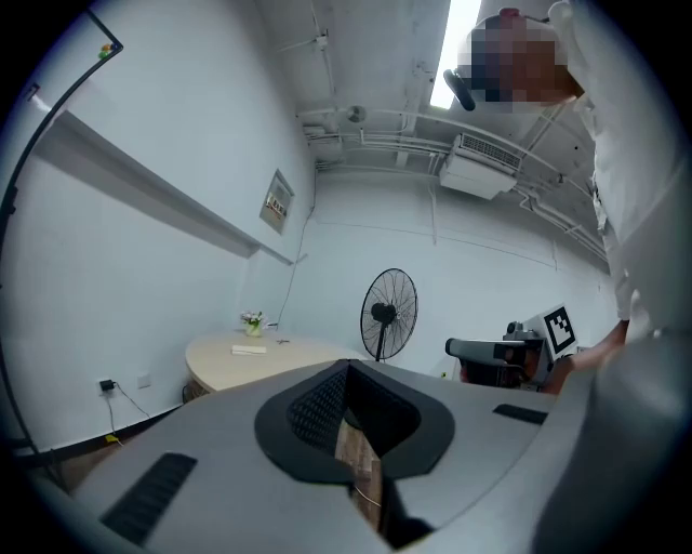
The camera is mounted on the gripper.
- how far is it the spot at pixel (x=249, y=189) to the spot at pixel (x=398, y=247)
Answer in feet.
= 6
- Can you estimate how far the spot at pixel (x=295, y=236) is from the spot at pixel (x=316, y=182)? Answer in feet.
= 4
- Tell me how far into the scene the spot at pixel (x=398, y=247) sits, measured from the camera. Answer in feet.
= 7
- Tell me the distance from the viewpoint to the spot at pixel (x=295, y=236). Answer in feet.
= 7
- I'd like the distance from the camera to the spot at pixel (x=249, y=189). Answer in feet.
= 4
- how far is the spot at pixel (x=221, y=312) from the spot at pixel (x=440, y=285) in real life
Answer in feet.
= 8
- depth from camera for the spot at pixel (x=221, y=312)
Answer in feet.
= 4
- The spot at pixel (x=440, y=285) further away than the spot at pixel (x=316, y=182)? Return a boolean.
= False
